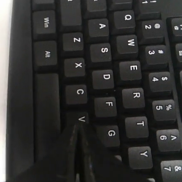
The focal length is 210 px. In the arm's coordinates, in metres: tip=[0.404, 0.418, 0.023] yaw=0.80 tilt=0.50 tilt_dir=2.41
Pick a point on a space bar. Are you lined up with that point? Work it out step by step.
Space bar: at (47, 113)
Going straight down, the gripper lands at: (78, 147)
Gap right in the image: about -0.022 m
Gap up in the image: about 0.021 m
Image right, in the arm's axes = (cos(yaw), sin(yaw)) = (cos(0.80), sin(0.80)) = (0.697, 0.717)
Image up, in the arm's axes = (-sin(yaw), cos(yaw)) = (-0.717, 0.697)
Move = gap right * image right + gap up * image up = -0.022 * (0.697, 0.717) + 0.021 * (-0.717, 0.697) = (-0.030, -0.001) m
Target = tip + move = (0.404, 0.418) + (-0.030, -0.001) = (0.374, 0.417) m
Length of the move = sqrt((-0.030)^2 + (-0.001)^2) = 0.030 m
Lined up (within 0.02 m)? 0.030 >= 0.02, so no
